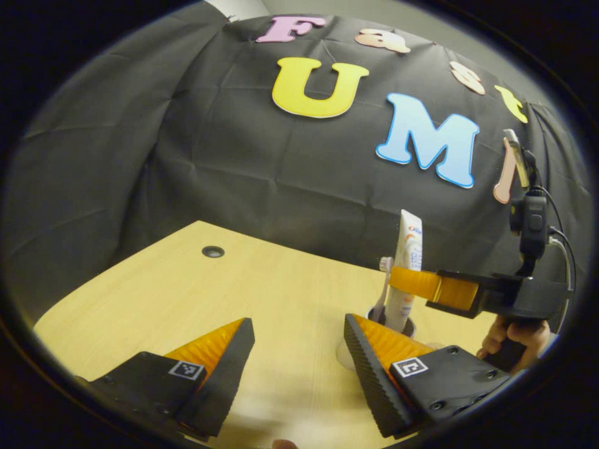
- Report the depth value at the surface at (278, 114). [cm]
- 65.0 centimetres
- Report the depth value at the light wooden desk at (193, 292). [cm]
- 39.5 centimetres
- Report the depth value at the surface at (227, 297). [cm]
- 41.6 centimetres
